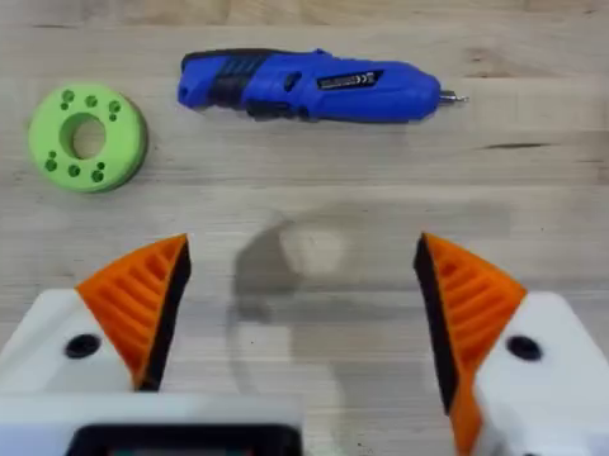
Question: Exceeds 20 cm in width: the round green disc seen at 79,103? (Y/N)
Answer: N

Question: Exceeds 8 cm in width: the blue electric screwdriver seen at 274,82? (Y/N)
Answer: N

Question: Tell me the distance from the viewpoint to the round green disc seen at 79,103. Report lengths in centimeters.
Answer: It's roughly 37.3 cm from the lens.

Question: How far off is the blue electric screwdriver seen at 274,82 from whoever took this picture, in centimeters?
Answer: Looks like 35.4 cm.

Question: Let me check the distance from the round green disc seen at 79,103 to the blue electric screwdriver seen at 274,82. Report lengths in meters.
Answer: 0.159 m

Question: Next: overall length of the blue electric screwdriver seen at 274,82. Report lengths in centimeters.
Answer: Maybe 20.2 cm.

